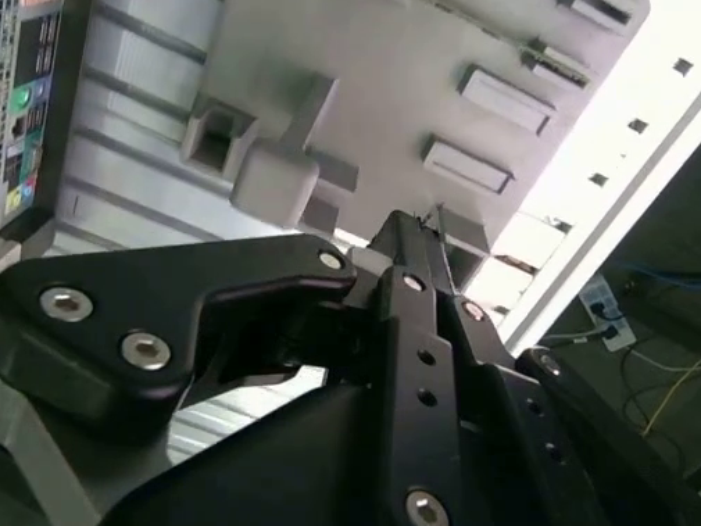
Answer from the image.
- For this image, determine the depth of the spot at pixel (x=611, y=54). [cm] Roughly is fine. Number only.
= 31
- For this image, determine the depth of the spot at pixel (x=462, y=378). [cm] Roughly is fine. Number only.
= 11
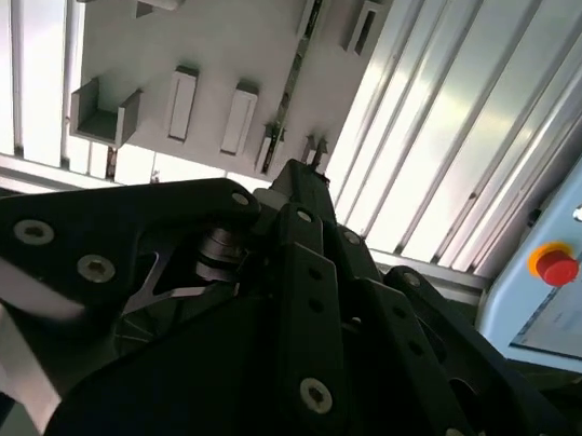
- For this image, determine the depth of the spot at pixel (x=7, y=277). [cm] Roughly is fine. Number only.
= 7
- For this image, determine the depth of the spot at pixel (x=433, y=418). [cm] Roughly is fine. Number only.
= 7
